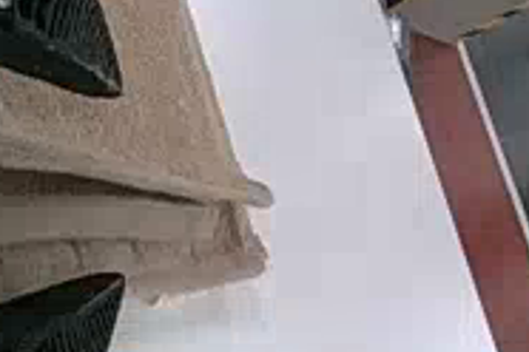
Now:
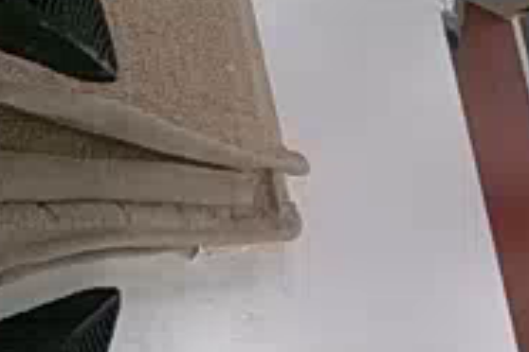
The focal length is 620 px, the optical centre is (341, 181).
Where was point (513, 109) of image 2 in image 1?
[467, 130]
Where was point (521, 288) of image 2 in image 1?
[495, 306]
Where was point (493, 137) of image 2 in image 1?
[451, 160]
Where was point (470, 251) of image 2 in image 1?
[455, 294]
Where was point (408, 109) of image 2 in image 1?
[380, 160]
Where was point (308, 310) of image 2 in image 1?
out of view
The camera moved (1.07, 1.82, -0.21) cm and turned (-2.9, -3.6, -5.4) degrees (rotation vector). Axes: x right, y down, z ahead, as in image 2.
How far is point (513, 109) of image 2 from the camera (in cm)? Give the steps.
In image 1: (467, 130)
Lens distortion: small
With the camera's turn undone = (467, 130) rotated by (2.9, 3.6, 5.4) degrees = (515, 111)
Shift in x = 515 - 513 = 2 px, too small to triangulate
Estimated depth ≈ 289.8 cm
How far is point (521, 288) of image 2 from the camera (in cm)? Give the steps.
In image 1: (495, 306)
Lens distortion: small
With the camera's turn undone = (495, 306) rotated by (2.9, 3.6, 5.4) degrees = (524, 291)
Shift in x = 524 - 521 = 3 px, too small to triangulate
Estimated depth ≈ 259.5 cm
